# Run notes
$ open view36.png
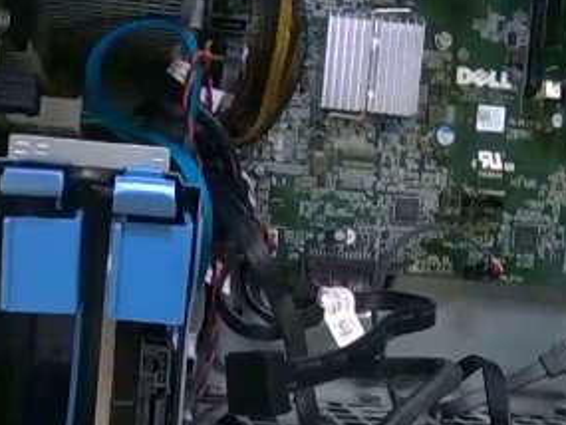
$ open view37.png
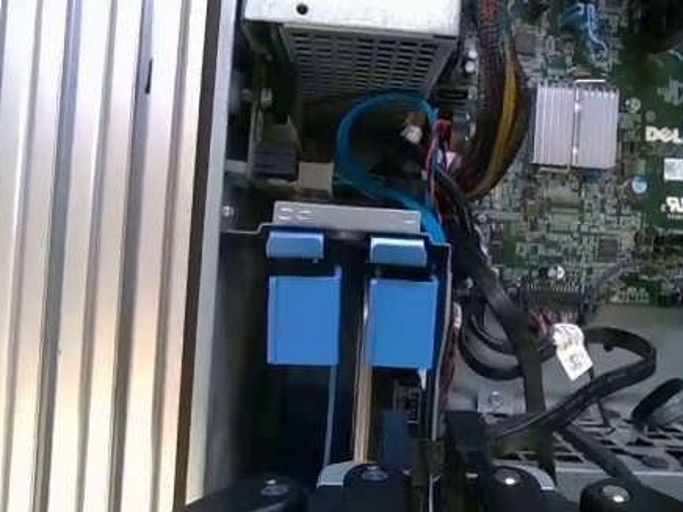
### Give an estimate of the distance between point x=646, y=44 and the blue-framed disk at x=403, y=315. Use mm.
222 mm

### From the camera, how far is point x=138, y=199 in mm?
351 mm

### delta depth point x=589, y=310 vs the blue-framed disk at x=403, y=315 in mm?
136 mm

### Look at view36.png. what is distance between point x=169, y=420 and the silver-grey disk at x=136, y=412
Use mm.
10 mm

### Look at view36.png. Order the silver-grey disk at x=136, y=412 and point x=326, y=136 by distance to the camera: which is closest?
the silver-grey disk at x=136, y=412

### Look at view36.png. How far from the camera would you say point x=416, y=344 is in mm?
383 mm

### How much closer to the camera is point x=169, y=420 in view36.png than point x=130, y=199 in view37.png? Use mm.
139 mm

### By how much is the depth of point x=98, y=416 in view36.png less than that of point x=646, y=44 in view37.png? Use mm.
95 mm

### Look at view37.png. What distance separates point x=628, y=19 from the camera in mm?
317 mm

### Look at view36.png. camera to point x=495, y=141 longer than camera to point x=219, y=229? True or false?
true

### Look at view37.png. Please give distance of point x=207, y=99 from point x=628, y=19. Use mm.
253 mm

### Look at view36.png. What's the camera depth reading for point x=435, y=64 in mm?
374 mm

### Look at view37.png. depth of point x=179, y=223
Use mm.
352 mm

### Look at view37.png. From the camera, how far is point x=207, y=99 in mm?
171 mm

